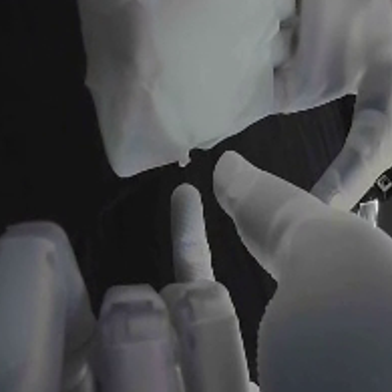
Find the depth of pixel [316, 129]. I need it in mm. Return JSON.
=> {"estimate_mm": 1741}
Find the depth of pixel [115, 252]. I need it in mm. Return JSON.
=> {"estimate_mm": 699}
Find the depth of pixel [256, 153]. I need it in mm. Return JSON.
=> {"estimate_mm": 1170}
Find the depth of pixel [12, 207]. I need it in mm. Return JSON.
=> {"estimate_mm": 506}
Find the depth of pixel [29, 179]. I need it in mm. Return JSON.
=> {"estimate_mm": 542}
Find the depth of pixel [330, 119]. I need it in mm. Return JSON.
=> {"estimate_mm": 2028}
